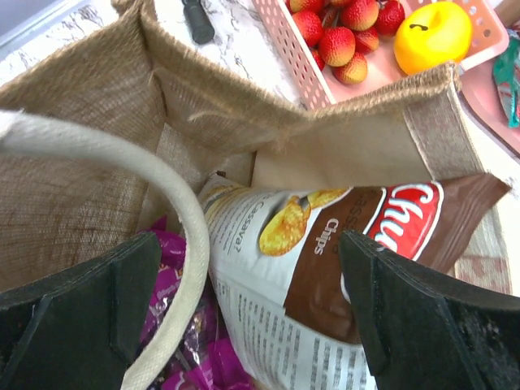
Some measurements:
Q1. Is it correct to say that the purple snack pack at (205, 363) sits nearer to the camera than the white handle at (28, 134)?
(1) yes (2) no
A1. 2

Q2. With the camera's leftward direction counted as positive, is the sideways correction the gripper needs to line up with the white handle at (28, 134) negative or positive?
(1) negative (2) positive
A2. 2

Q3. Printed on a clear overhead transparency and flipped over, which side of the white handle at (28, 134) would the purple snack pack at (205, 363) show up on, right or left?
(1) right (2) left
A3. 2

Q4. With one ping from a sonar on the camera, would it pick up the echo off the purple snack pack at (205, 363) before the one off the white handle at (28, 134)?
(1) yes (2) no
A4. 2

